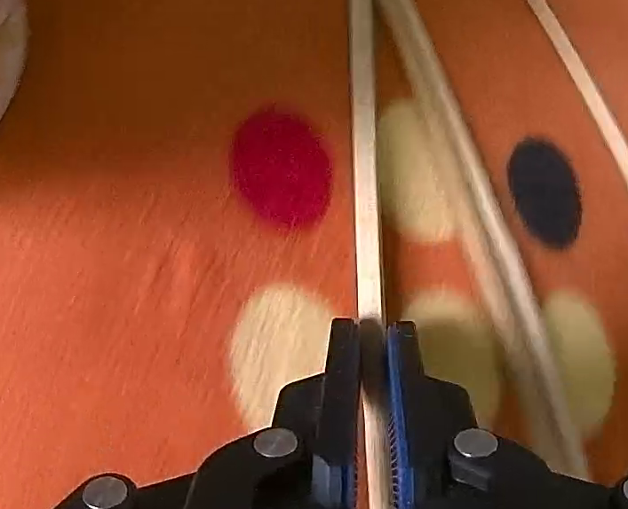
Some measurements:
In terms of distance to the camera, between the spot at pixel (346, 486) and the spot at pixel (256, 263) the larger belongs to the spot at pixel (256, 263).
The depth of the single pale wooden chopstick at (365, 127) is 14.8 centimetres.
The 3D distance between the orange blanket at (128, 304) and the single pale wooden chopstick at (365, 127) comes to 7.8 centimetres.
